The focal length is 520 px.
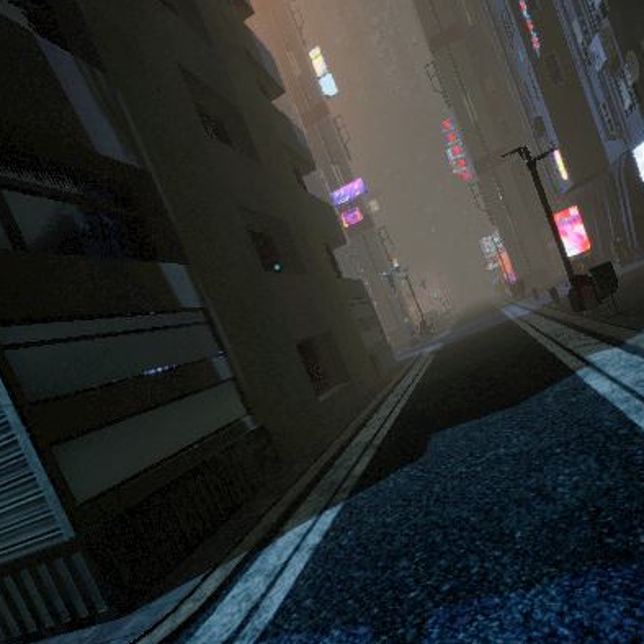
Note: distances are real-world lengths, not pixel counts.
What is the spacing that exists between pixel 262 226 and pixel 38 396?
9.61m

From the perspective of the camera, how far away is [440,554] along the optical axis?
3.21 meters

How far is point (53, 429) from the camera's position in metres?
4.66

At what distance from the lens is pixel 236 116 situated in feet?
47.5

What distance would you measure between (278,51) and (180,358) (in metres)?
41.9

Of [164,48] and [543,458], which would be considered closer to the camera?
[543,458]

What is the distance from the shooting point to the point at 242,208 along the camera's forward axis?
39.0ft

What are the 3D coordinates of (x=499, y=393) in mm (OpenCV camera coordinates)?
(2571, 1069, 7436)

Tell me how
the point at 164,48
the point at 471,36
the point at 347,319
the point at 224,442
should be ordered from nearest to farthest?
1. the point at 224,442
2. the point at 164,48
3. the point at 347,319
4. the point at 471,36

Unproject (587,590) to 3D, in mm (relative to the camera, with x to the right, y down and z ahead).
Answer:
(1253, 1269, 2265)

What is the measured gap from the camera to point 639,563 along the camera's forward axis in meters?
2.32

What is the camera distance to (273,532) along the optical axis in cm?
525

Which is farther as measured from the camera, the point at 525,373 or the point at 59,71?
the point at 525,373

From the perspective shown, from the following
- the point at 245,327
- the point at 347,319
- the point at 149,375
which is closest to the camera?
the point at 149,375

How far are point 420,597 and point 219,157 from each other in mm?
10424

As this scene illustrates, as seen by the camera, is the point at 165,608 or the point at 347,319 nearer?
the point at 165,608

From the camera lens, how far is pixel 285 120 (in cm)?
1908

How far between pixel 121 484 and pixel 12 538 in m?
1.03

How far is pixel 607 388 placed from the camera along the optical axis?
17.9ft

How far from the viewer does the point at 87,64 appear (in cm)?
814

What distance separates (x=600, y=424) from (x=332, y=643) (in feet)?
10.2

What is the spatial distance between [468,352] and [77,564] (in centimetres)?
1180

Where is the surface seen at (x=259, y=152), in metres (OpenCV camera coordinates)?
(-1.61, -4.23, 14.49)
